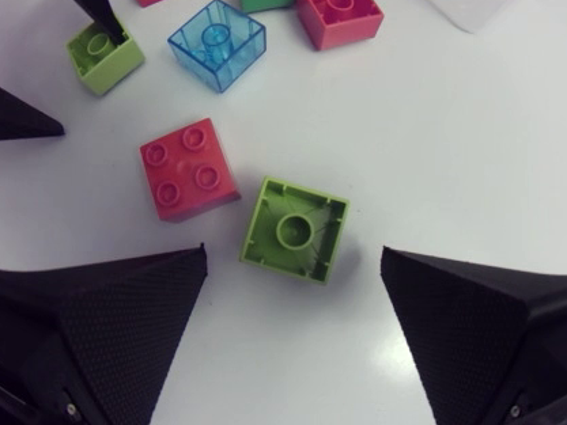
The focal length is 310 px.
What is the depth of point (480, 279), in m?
0.056
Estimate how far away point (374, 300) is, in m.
0.123
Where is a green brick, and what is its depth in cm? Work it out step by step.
Position in the image: (299, 216)
Endpoints: (251, 217), (337, 243)
Apparent span = √((337 - 251)² + (243 - 217)²) = 90 px
Real span ≈ 3.2 cm
Depth = focal length × real span / apparent span = 310 × 3.2 / 90 = 11.0 cm
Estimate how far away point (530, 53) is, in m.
0.161
